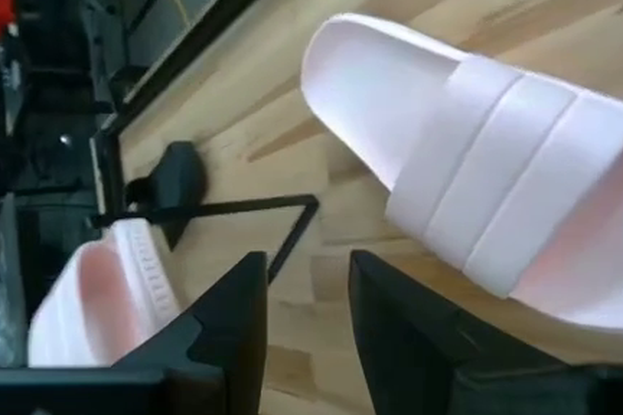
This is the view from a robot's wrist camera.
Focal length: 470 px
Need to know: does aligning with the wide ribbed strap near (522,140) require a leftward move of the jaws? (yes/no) No
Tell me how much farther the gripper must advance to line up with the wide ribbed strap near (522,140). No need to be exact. 9 centimeters
